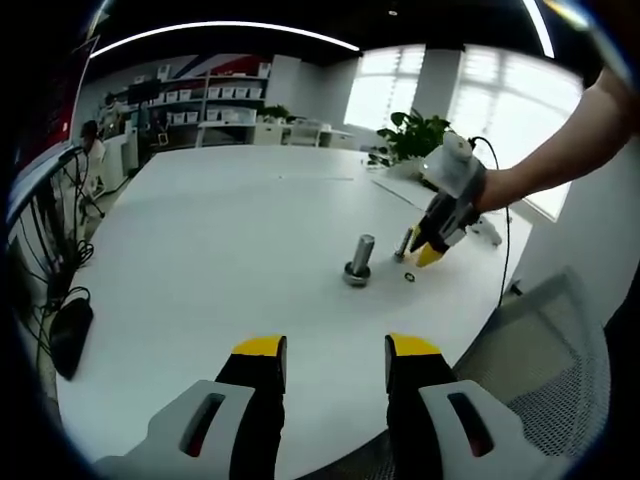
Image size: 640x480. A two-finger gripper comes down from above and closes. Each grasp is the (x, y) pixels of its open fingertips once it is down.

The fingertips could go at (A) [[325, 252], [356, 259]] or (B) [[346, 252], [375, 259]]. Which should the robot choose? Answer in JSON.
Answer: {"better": "B", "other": "finger_hits_object"}

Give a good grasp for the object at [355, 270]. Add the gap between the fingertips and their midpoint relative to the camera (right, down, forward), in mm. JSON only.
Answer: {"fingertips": [[345, 259], [378, 260]], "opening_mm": 44, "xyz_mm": [37, 21, 262]}

